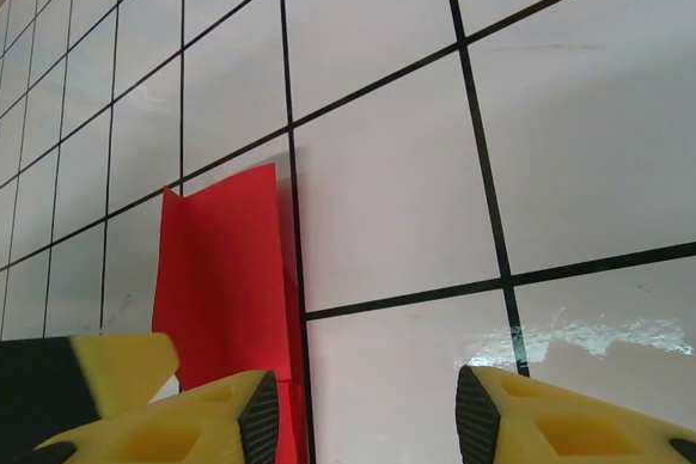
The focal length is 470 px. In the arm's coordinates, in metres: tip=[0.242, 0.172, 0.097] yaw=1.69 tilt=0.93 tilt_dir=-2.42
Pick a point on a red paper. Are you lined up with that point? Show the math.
Red paper: at (226, 309)
Going straight down, the gripper lands at: (524, 370)
Error right in the picture ≈ -0.143 m
Error up in the picture ≈ 0.028 m
Picture right, in the arm's axes = (cos(yaw), sin(yaw)) = (cos(1.69), sin(1.69)) = (-0.119, 0.993)
Picture up, in the arm's axes = (-sin(yaw), cos(yaw)) = (-0.993, -0.119)
Move = error right · picture right + error up · picture up = -0.143 · (-0.119, 0.993) + 0.028 · (-0.993, -0.119) = (-0.011, -0.145) m
Target = tip + move = (0.242, 0.172) + (-0.011, -0.145) = (0.231, 0.027) m
Length of the move = √((-0.011)² + (-0.145)²) = 0.145 m
Lined up (within 0.02 m)? 0.145 ≥ 0.02, so no
